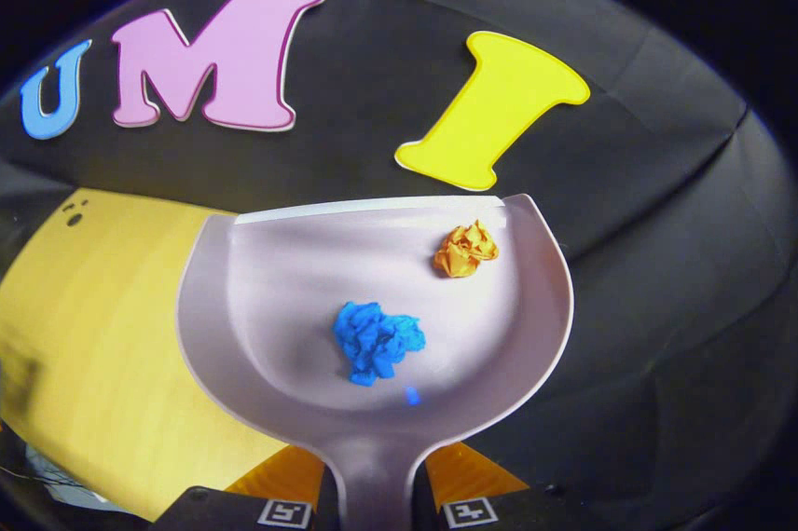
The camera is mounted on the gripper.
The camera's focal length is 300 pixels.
<question>What's the depth of the pale dustpan in this frame?</question>
<answer>16.5 centimeters.</answer>
<question>Distance from the orange paper ball at column 465, row 250 to the pale dustpan at column 278, row 281?</question>
<answer>10.8 centimeters.</answer>
<question>How wide does the hand have to open to take the blue paper ball at column 377, row 339?</question>
<answer>4.2 centimeters.</answer>
